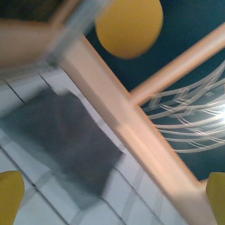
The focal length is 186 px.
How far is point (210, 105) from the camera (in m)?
0.475
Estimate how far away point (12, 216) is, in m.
0.086
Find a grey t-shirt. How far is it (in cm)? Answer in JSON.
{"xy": [62, 136], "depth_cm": 38.7}
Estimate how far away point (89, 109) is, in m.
0.555
